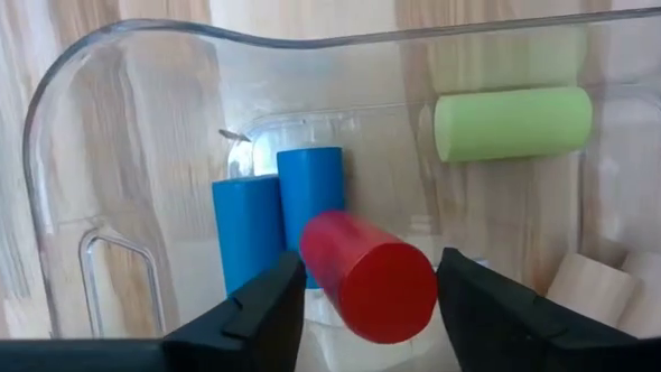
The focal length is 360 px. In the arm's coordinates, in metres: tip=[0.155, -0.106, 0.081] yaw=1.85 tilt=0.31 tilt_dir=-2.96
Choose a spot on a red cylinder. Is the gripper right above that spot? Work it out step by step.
Red cylinder: pixel (373, 275)
Where the gripper would land: (369, 268)
Gap right in the image ≈ -0.001 m
Gap up in the image ≈ 0.001 m
Image right, in the arm's axes = (cos(yaw), sin(yaw)) = (cos(1.85), sin(1.85)) = (-0.276, 0.961)
Image up, in the arm's axes = (-sin(yaw), cos(yaw)) = (-0.961, -0.276)
Move = gap right × image right + gap up × image up = -0.001 × (-0.276, 0.961) + 0.001 × (-0.961, -0.276) = (-0.001, -0.001) m
New position = tip + move = (0.155, -0.106) + (-0.001, -0.001) = (0.154, -0.107) m
Length of the move = √((-0.001)² + (-0.001)²) = 0.001 m
Lined up (within 0.02 m)? 0.001 < 0.02, so yes
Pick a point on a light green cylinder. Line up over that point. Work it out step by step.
Light green cylinder: pixel (512, 123)
Where the gripper would land: (369, 268)
Gap right in the image ≈ 0.065 m
Gap up in the image ≈ 0.051 m
Image right, in the arm's axes = (cos(yaw), sin(yaw)) = (cos(1.85), sin(1.85)) = (-0.276, 0.961)
Image up, in the arm's axes = (-sin(yaw), cos(yaw)) = (-0.961, -0.276)
Move = gap right × image right + gap up × image up = 0.065 × (-0.276, 0.961) + 0.051 × (-0.961, -0.276) = (-0.067, 0.048) m
New position = tip + move = (0.155, -0.106) + (-0.067, 0.048) = (0.088, -0.058) m
Length of the move = √((-0.067)² + 0.048²) = 0.082 m
Lined up before the move (within 0.02 m)? 0.082 ≥ 0.02, so no
